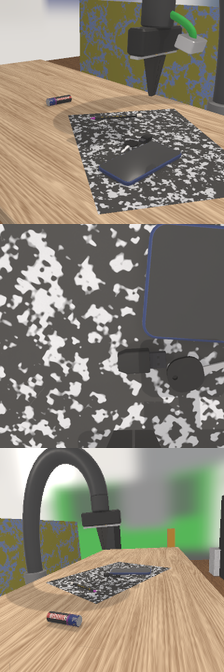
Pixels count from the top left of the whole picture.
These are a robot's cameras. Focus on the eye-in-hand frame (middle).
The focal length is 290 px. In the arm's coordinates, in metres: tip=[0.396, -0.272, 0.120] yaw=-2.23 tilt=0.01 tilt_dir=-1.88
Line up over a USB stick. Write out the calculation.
USB stick: pixel (140, 360)
Going straight down, the gripper lands at: (131, 359)
Error right in the image ≈ 0.007 m
Error up in the image ≈ -0.001 m
Image right, in the arm's axes = (cos(yaw), sin(yaw)) = (cos(-2.23), sin(-2.23)) = (-0.612, -0.790)
Image up, in the arm's axes = (-sin(yaw), cos(yaw)) = (0.790, -0.612)
Move = error right · image right + error up · image up = 0.007 · (-0.612, -0.790) + (-0.001) · (0.790, -0.612) = (-0.005, -0.005) m
Goal = tip + move = (0.396, -0.272) + (-0.005, -0.005) = (0.391, -0.277) m
Length of the move = √((-0.005)² + (-0.005)²) = 0.007 m
Lined up to begin with (within 0.02 m)? 0.007 < 0.02, so yes
